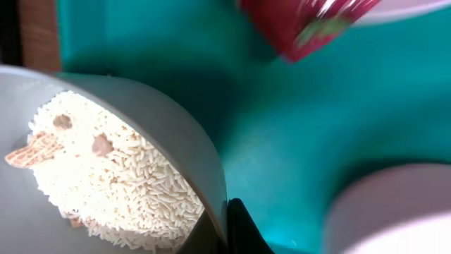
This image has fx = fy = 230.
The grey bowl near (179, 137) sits 3.8 cm from the gripper's fingertips.
